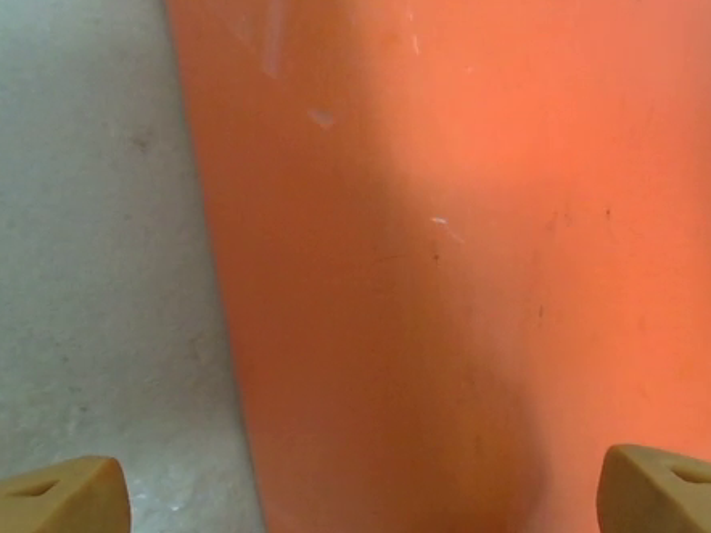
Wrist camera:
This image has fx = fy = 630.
> From where this photo was taken, how far away is the spot at pixel column 34, row 39?
0.127 meters
> depth of the spot at pixel column 460, row 474
0.091 meters
> Is the spot at pixel column 478, row 115 out past 0.18 meters from the camera?
no
> What distance separates the spot at pixel column 652, row 242 from the camera?
0.122 meters
> What's farther from the viewpoint: the spot at pixel column 206, row 347 or the spot at pixel column 24, row 329?
the spot at pixel column 206, row 347
> Is the camera more than 0.2 meters away from the spot at pixel column 118, row 335?
no
